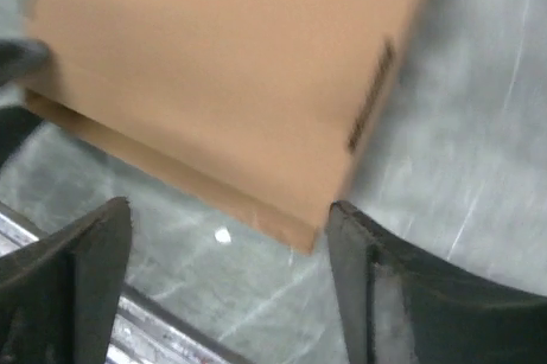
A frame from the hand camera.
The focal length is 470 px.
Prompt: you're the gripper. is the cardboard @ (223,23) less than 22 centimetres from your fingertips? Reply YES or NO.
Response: YES.

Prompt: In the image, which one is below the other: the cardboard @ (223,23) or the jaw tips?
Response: The jaw tips.

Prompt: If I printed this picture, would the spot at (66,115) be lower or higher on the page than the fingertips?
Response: Higher.

